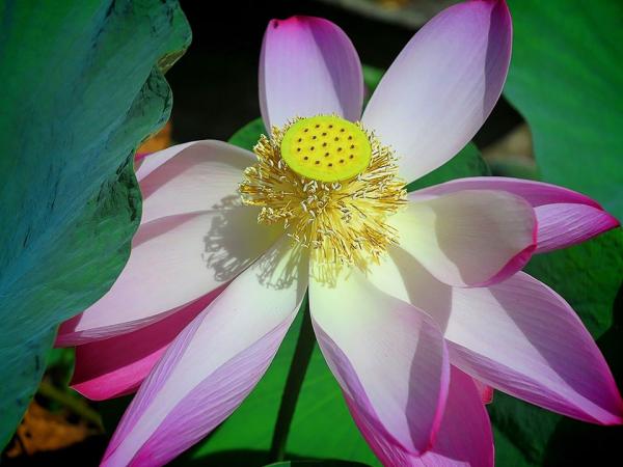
Estimate depth: the yellow seed pod. Give it in metres. Format: JSON
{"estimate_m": 0.386}
I'd like to know the width of the yellow stamen seen at (329,200). Give it in metres. Format: JSON
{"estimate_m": 0.059}
What's the z-distance of the pink lotus petal seen at (512,339) from the camera? Give it in metres. Format: JSON
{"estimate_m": 0.362}
how wide would u say the yellow seed pod is
Give it in metres. Format: JSON
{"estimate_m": 0.031}
In the actual world, the pink lotus petal seen at (512,339) is how far from the yellow seed pod seen at (326,148)? Give it in metres. Format: JSON
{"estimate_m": 0.090}
